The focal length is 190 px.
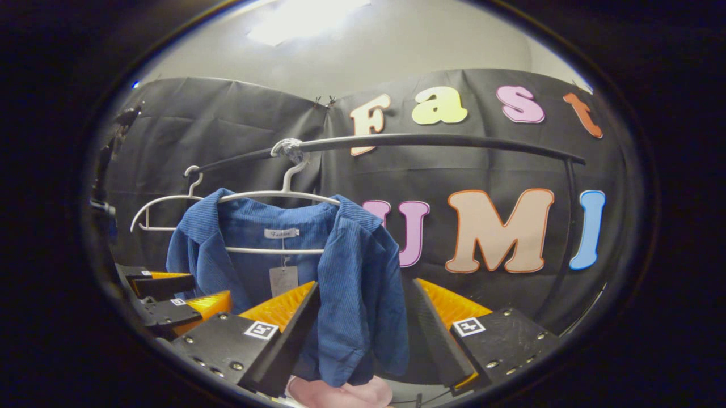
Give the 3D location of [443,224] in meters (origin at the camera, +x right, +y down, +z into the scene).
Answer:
(0.261, 0.059, 0.557)

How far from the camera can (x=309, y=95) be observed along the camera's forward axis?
41.32 inches

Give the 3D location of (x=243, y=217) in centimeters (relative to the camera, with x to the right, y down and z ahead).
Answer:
(-20.4, 1.8, 25.1)

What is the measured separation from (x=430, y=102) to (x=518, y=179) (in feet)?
1.729

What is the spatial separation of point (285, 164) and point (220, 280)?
74.0 cm

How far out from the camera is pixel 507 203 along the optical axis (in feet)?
1.388

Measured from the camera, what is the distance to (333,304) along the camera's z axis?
257 mm

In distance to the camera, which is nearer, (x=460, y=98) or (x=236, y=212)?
(x=236, y=212)

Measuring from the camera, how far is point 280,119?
829mm

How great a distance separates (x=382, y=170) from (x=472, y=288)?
2.047 ft

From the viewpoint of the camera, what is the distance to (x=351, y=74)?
1011 mm

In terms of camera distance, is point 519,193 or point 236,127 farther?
point 236,127

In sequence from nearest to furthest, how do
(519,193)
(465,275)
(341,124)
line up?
(519,193)
(465,275)
(341,124)

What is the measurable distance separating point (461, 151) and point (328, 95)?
1.176m

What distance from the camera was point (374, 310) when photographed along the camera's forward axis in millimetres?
315

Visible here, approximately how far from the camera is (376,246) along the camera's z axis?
0.300 meters

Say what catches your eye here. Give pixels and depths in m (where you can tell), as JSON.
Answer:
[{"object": "jacket", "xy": [351, 272], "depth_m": 0.265}, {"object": "empty hanger", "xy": [161, 207]}]

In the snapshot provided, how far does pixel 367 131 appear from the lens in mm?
824
